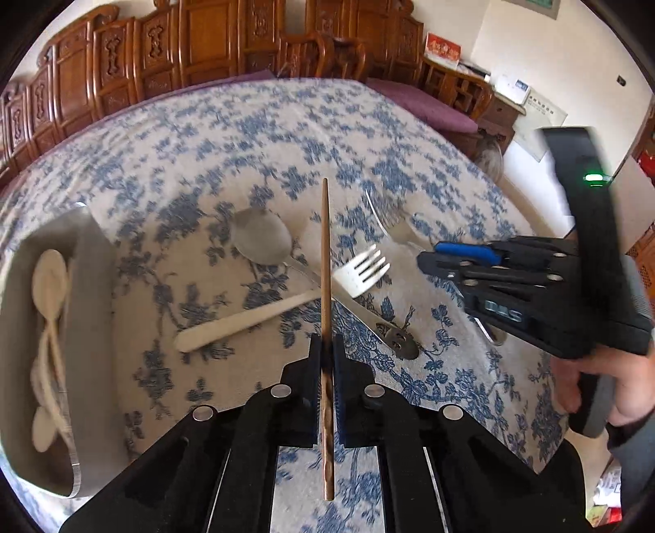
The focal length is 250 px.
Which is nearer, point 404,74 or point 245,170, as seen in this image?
point 245,170

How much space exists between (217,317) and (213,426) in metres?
0.101

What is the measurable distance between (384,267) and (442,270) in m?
0.044

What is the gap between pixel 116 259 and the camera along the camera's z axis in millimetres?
162

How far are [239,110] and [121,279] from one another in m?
0.333

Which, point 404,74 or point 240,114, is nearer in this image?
point 240,114

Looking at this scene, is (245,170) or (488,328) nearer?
(488,328)

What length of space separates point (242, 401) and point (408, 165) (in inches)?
12.37

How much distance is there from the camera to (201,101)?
35.9 centimetres

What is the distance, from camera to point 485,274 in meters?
0.126

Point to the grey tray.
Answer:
(89,327)

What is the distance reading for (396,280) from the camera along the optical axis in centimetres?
19.0

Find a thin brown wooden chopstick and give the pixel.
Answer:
[326,261]

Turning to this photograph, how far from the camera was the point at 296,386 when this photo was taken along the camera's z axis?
8.5 centimetres

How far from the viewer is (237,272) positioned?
174 mm

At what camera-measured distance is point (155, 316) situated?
0.146 meters

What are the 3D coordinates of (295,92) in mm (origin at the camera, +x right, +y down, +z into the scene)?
(-65, -381, 409)

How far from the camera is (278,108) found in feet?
1.136

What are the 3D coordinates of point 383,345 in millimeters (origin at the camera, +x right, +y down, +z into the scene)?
(38, 44, 161)
